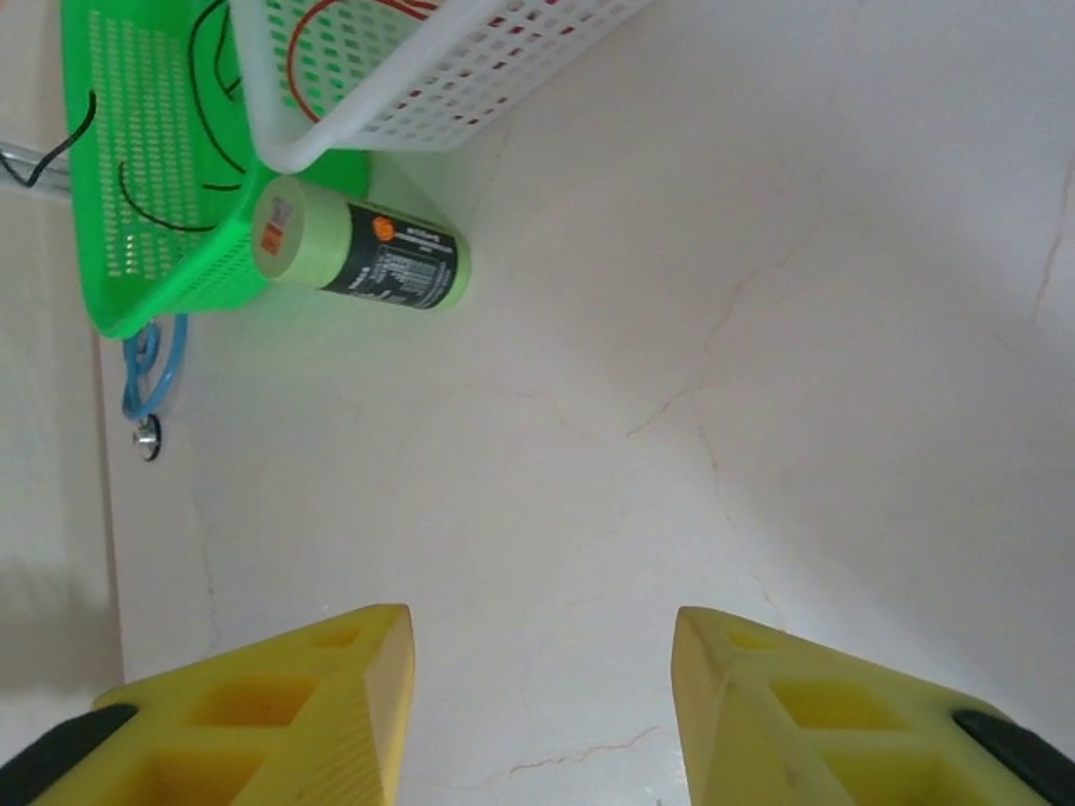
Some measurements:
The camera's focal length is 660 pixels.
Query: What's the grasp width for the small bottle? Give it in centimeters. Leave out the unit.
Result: 4.4
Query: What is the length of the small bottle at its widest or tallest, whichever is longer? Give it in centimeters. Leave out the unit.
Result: 11.3
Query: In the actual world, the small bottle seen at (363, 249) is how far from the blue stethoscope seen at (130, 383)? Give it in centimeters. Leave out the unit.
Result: 44.9
